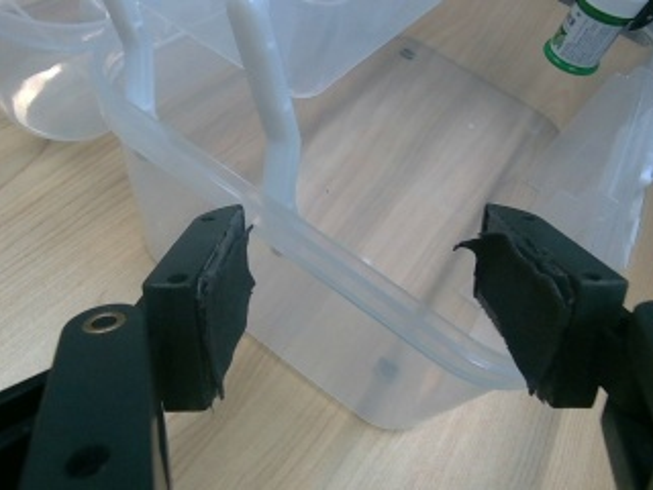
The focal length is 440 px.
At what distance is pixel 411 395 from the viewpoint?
0.166 metres

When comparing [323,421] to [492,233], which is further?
[323,421]

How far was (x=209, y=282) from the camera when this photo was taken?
3.09 inches

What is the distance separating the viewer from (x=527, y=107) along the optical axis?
375 millimetres

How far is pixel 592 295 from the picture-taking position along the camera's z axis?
0.073 m

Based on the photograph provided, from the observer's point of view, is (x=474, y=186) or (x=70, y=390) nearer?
(x=70, y=390)

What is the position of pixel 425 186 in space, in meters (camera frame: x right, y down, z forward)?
(0.066, -0.039, 0.295)

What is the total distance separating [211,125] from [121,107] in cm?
14.4

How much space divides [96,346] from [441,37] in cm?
42.3

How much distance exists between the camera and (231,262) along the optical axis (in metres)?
0.091

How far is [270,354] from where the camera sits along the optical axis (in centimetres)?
21.1

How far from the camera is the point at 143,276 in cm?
21.9

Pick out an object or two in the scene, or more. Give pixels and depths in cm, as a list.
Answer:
- green-banded label (582, 37): 28.4 cm

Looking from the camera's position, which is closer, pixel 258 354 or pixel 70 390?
pixel 70 390

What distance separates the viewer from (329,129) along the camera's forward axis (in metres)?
0.305

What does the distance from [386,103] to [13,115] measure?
236mm

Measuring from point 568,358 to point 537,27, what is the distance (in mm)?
495

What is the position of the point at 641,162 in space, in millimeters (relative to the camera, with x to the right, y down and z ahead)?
(139, -36, 192)
